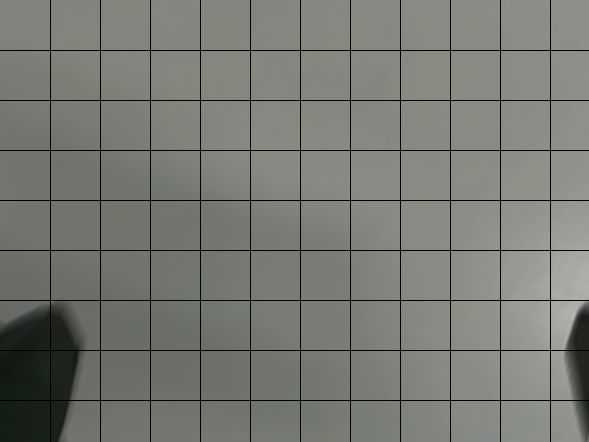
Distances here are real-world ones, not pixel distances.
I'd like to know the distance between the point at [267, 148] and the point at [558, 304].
4.5 in
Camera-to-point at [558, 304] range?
11.1 in
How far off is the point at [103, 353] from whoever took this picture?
11.8 in
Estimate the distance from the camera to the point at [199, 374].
11.6 in
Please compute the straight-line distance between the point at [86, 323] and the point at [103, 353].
0.5 in
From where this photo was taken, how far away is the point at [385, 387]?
11.4 in
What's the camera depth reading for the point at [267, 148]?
11.6 in
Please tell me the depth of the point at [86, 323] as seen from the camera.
11.9 in
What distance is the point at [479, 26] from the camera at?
11.4 in
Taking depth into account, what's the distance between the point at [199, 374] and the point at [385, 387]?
2.6 in
